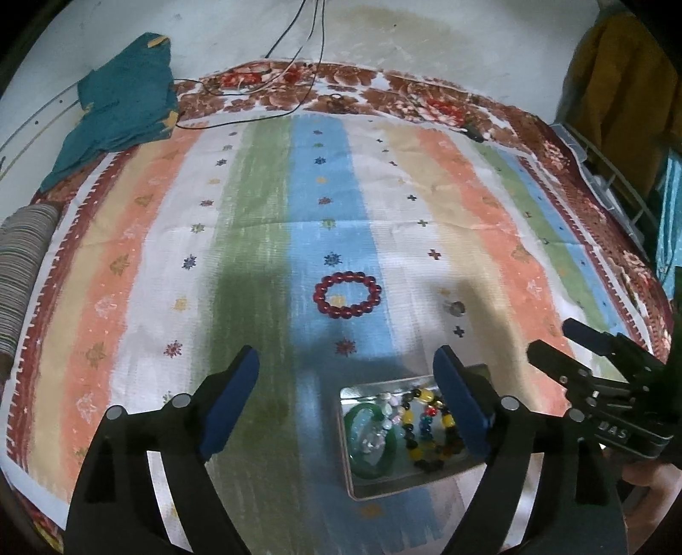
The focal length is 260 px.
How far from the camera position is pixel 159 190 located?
1.192ft

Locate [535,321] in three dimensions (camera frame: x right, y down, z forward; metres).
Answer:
(0.296, 0.061, 0.327)

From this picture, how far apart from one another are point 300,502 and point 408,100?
3.190 ft

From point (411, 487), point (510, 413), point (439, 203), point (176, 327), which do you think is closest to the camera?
point (510, 413)

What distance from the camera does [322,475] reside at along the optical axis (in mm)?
192

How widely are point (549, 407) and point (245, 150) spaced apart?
2.225 feet

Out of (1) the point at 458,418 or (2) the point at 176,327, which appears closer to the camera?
(1) the point at 458,418

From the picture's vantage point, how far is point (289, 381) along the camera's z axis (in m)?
0.242

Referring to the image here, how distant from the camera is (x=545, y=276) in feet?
1.267

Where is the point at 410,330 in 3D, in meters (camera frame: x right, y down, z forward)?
(0.075, 0.056, 0.295)

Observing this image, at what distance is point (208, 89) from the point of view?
586 mm

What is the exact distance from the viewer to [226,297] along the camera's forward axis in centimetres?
28.1

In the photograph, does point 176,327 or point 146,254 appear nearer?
point 176,327

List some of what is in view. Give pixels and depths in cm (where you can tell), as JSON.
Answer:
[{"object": "striped cloth", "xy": [469, 179], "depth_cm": 50.6}, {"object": "red bead bracelet", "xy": [348, 294]}]

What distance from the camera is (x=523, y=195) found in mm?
540

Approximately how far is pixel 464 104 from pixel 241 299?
988mm

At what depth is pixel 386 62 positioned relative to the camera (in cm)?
69.9

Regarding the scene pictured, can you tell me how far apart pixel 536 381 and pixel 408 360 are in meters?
0.198
